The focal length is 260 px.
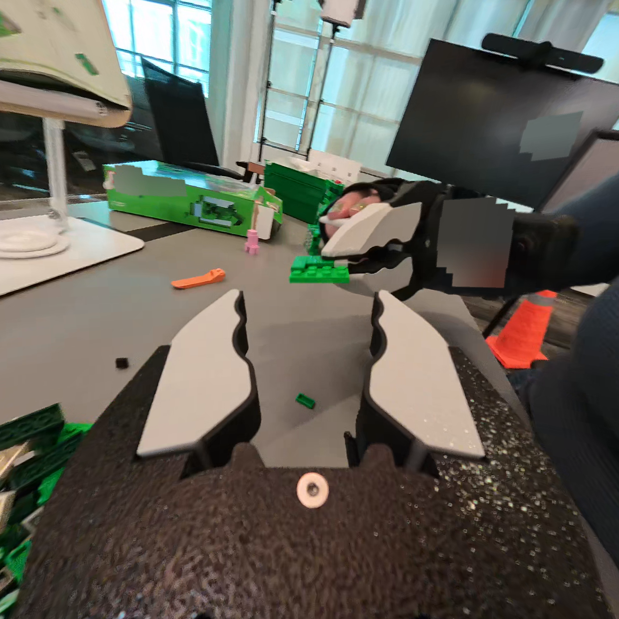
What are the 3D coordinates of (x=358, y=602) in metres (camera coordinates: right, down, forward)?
(0.007, 0.042, 0.038)

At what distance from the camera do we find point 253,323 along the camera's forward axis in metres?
0.307

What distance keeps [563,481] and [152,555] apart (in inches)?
12.67

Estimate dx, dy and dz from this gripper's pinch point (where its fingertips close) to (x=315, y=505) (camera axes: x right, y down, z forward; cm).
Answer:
(0.1, 4.7, -9.3)

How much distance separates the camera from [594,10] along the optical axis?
8.601ft

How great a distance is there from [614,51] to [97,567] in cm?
523.7

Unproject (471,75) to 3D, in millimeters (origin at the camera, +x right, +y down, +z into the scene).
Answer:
(1377, -1995, 2212)

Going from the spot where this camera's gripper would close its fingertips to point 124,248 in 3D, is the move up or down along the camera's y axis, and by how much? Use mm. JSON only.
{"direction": "up", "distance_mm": 80}

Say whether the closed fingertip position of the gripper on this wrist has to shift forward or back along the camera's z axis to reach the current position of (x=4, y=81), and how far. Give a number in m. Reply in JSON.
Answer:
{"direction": "forward", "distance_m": 0.103}

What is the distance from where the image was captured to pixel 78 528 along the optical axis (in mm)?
47

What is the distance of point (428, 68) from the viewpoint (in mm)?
2260

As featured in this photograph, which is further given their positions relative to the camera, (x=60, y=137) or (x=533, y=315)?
(x=533, y=315)

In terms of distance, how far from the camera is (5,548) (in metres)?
0.113

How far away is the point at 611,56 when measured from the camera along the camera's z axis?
9.392 ft

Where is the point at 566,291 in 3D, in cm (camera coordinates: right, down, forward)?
(342.0, -24.3, 345.9)

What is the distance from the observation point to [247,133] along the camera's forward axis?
13.363ft

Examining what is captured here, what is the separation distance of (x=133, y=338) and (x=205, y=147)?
1474 millimetres

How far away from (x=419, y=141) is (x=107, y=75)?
2870 mm

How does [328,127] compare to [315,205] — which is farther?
[328,127]

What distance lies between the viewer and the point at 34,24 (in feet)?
0.788

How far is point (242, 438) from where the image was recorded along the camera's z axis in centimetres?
7.2

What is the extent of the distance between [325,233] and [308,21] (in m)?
4.776

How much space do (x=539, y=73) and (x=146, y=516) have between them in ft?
11.273

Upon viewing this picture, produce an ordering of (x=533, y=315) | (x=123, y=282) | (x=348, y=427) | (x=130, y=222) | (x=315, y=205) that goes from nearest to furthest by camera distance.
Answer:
(x=348, y=427) → (x=123, y=282) → (x=130, y=222) → (x=315, y=205) → (x=533, y=315)

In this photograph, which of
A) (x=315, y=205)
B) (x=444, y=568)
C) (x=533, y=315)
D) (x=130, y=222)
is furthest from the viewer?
(x=533, y=315)

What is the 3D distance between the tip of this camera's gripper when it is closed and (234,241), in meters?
0.418

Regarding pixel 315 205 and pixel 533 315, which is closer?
pixel 315 205
